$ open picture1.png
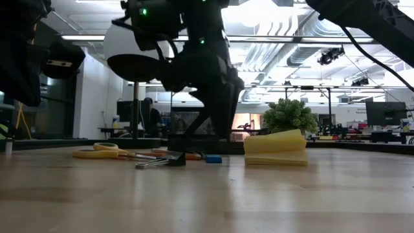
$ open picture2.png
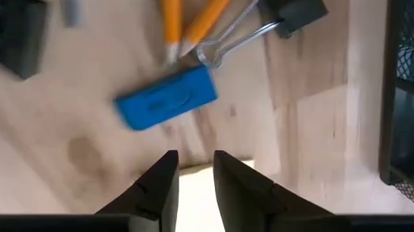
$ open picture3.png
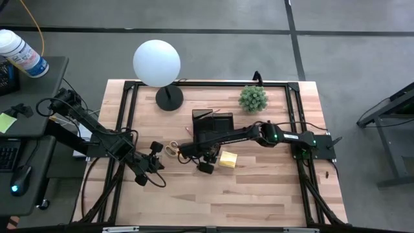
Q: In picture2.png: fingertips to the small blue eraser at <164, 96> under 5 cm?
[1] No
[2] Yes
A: 2
